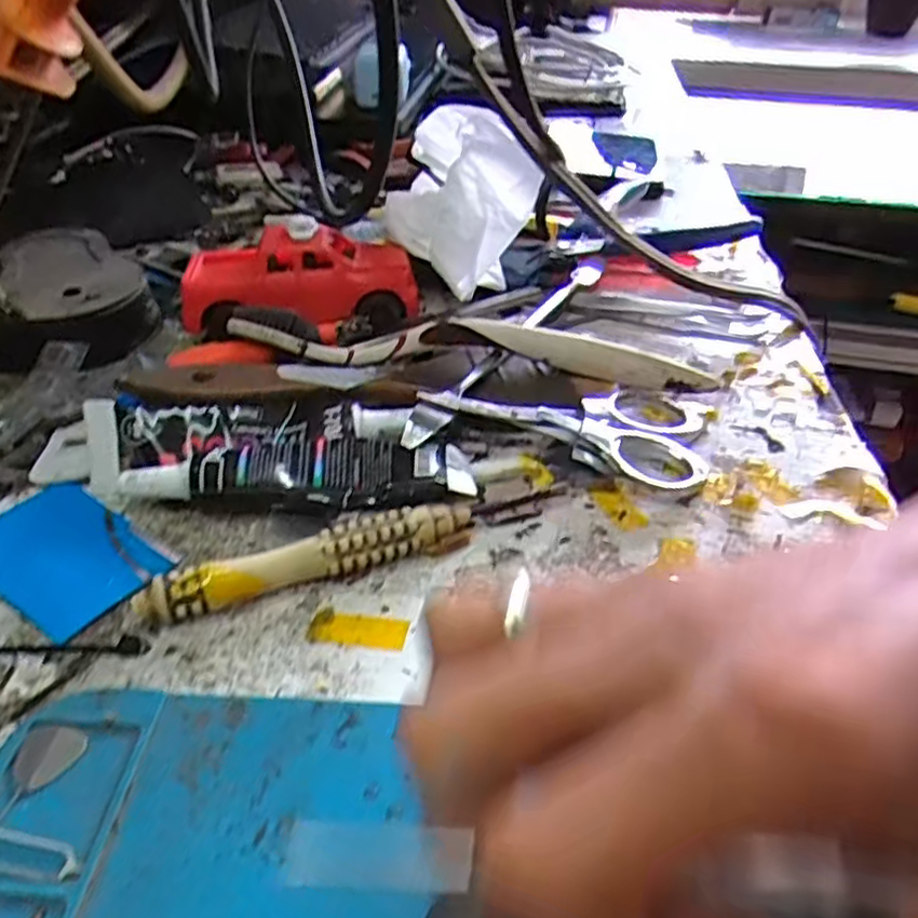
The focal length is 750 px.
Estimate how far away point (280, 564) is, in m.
0.205
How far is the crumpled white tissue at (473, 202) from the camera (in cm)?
33.0
